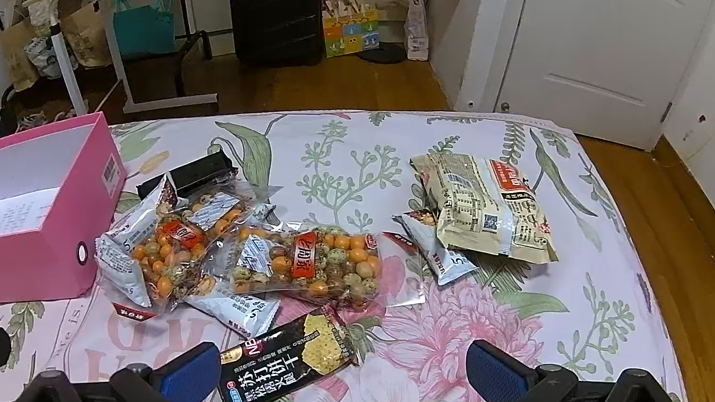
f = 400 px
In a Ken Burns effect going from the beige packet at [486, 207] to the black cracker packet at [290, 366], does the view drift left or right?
Left.
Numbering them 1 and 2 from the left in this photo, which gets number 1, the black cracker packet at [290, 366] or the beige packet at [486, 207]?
The black cracker packet.
